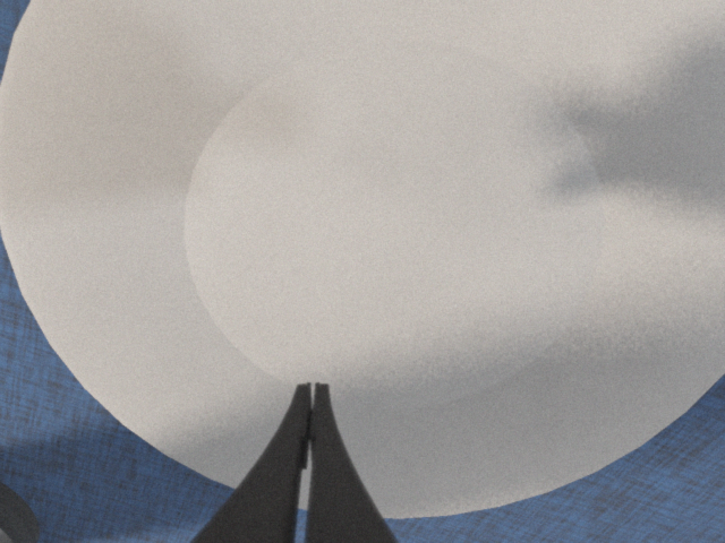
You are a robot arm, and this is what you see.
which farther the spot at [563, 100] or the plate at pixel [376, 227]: the plate at pixel [376, 227]
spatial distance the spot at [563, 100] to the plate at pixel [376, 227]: 6.9cm
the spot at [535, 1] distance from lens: 14.2cm
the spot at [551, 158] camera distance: 16.9cm
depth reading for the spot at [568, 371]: 20.9cm
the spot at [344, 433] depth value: 22.9cm
